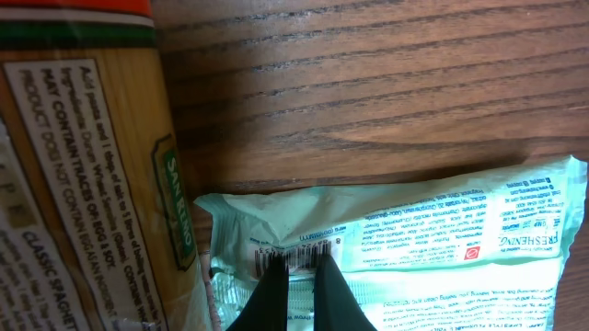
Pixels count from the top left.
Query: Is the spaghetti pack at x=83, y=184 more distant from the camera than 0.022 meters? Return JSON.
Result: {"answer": true}
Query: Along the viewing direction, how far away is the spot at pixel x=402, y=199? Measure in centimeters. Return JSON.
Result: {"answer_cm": 9.6}
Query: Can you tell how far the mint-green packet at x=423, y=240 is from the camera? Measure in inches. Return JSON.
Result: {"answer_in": 3.7}
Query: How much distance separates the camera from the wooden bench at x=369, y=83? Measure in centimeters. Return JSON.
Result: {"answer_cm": 9.4}
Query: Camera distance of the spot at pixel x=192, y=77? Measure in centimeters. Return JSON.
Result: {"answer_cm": 8.0}
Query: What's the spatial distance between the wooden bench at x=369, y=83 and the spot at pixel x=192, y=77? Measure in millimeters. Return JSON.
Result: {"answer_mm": 53}
